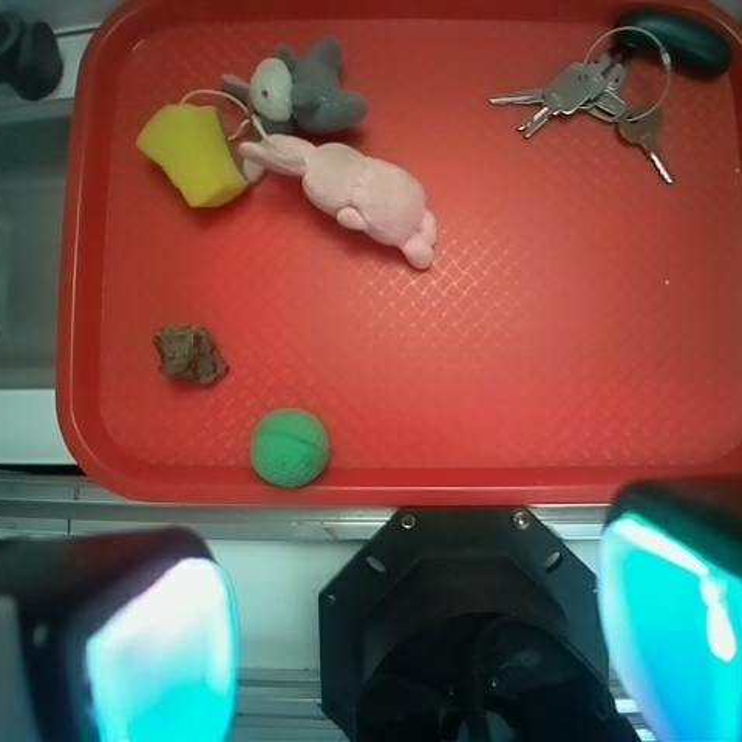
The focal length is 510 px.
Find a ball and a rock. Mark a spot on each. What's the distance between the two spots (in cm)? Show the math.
Ball: pixel (291, 447), depth: about 24.5 cm
Rock: pixel (187, 354), depth: about 24.5 cm
Offset in the image plane: about 6.8 cm
Depth offset = 24.5 - 24.5 = 0.0 cm
Total distance = sqrt(offset in the image plane^2 + depth offset^2) = sqrt(6.8^2 + 0.0^2) = 6.8 cm
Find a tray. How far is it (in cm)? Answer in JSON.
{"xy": [571, 309], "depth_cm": 27.9}
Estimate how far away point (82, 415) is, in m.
0.26
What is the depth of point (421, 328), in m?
0.28
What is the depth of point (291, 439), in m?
0.25
